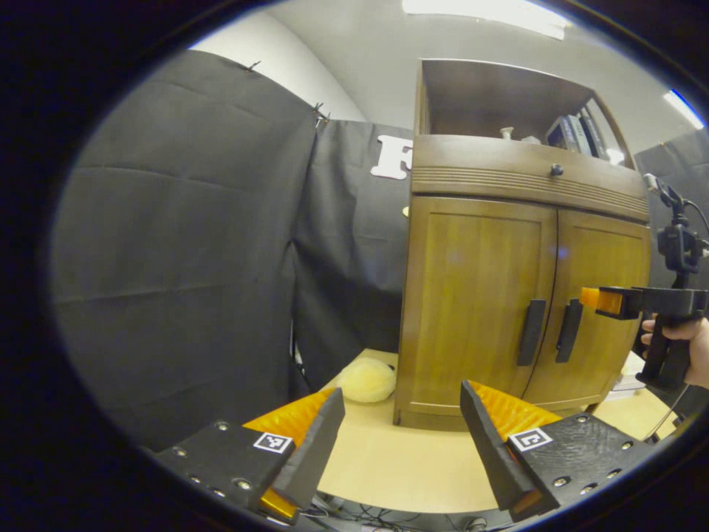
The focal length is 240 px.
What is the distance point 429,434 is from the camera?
40.0cm

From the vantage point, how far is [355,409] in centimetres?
52.5

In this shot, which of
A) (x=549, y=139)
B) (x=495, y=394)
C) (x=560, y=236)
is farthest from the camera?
(x=549, y=139)

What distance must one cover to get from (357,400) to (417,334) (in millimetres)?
362

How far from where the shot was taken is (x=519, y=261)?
0.29 m

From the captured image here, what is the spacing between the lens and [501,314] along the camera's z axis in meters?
0.31

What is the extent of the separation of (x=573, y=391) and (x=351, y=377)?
54.4 centimetres

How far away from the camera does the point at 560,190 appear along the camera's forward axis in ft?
0.82

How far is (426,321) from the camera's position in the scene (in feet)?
1.17

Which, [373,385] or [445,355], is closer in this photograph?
[445,355]

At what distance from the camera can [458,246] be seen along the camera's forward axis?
330mm

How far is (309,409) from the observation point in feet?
0.35

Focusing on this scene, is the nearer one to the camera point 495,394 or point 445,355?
point 495,394

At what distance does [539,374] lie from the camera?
0.928 feet

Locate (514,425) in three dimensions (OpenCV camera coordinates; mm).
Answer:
(68, 84, 64)

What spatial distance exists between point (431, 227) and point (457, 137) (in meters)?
0.18

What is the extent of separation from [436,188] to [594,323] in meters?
0.40

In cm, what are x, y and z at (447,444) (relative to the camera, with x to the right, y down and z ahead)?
(18.5, 46.7, 35.9)

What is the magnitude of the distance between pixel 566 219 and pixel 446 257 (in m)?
0.22

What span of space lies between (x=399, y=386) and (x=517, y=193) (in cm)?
43.6

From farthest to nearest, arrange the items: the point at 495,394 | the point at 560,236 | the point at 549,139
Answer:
the point at 549,139 > the point at 560,236 > the point at 495,394

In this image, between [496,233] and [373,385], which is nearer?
[496,233]

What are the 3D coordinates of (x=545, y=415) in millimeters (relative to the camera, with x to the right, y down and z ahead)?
(86, 84, 62)
